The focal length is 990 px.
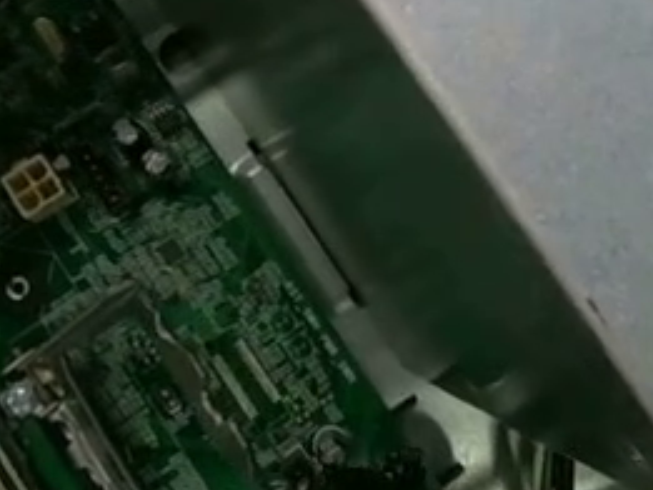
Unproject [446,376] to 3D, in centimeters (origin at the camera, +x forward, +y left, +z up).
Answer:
(17.2, -2.0, -2.2)

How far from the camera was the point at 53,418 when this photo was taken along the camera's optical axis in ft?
0.681

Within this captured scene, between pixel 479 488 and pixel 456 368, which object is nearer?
pixel 456 368

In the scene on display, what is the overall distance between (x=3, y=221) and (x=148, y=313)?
0.036 metres

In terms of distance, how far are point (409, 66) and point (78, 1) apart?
0.158 metres

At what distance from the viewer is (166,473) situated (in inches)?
8.30

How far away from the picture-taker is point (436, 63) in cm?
7.4

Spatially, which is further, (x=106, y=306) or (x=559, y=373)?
(x=106, y=306)

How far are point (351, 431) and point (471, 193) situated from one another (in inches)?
5.52

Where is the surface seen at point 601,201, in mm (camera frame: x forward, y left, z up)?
(74, -21, 3)

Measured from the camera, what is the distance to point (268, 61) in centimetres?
13.7

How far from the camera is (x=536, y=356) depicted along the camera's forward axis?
97mm

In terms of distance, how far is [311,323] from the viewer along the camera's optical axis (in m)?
0.215

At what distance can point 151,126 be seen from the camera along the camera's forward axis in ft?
0.700

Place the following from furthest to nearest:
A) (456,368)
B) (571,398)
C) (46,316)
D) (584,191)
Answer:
(46,316) → (456,368) → (571,398) → (584,191)

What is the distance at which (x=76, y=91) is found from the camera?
213 mm

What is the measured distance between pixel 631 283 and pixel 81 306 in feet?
0.511

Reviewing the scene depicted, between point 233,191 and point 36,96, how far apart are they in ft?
0.156

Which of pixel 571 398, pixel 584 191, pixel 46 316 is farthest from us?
pixel 46 316

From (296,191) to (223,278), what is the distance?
0.079 feet

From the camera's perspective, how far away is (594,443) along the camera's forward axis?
99 mm

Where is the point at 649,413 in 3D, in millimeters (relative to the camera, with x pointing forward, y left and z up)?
(74, -24, -12)

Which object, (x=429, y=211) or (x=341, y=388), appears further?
(x=341, y=388)
